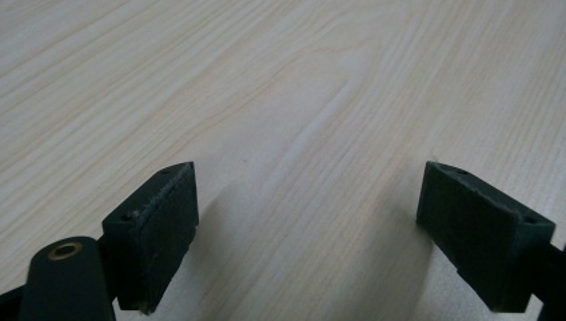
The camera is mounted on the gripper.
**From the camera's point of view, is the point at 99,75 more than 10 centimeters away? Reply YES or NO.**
YES.

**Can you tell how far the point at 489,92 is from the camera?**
Approximately 12.9 centimeters.

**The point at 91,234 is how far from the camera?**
Approximately 10.5 centimeters.

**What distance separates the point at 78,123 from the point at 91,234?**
Approximately 5.4 centimeters.

